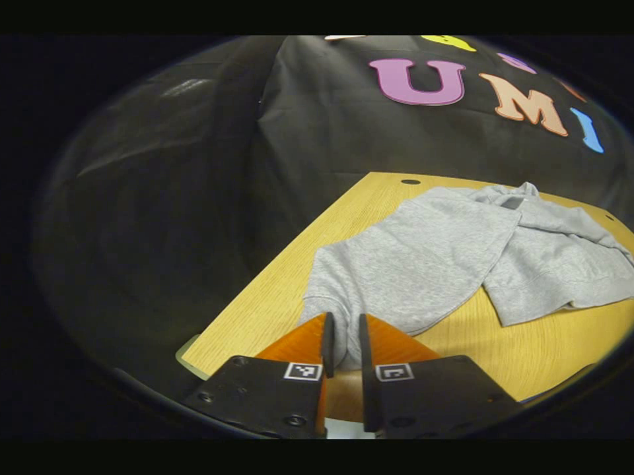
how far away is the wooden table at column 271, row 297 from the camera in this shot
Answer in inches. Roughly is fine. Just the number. 8
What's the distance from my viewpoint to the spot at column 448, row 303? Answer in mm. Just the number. 150
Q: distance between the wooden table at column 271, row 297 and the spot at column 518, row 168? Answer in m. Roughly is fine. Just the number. 0.91
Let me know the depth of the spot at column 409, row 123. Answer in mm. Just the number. 577
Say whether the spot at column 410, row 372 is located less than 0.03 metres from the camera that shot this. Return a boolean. false
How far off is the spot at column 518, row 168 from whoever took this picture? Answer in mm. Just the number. 475
